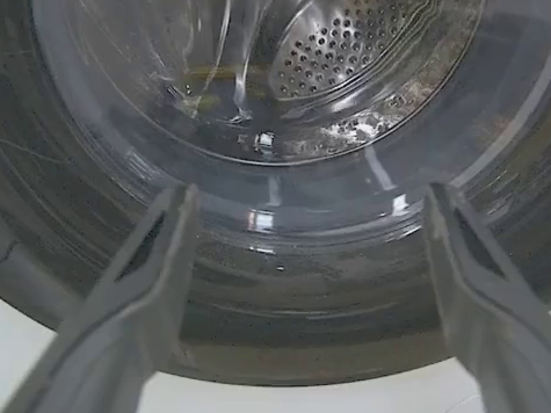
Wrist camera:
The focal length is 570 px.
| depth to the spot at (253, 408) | 0.489 m. |
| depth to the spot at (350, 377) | 0.421 m. |
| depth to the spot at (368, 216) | 0.400 m. |
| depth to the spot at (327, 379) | 0.421 m. |
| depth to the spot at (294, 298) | 0.393 m. |
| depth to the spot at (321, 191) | 0.403 m. |
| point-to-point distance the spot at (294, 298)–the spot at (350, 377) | 0.080 m. |
